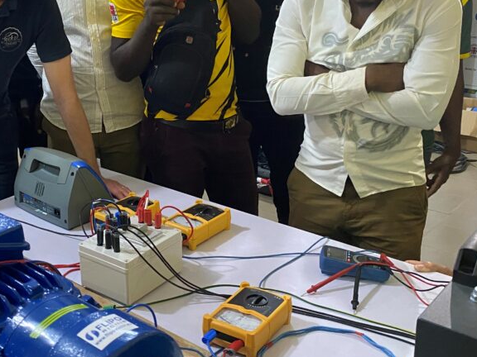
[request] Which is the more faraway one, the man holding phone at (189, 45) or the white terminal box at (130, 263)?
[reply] man holding phone
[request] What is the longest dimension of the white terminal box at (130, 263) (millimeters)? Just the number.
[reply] 242
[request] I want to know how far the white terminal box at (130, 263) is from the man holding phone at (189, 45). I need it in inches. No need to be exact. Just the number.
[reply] 36
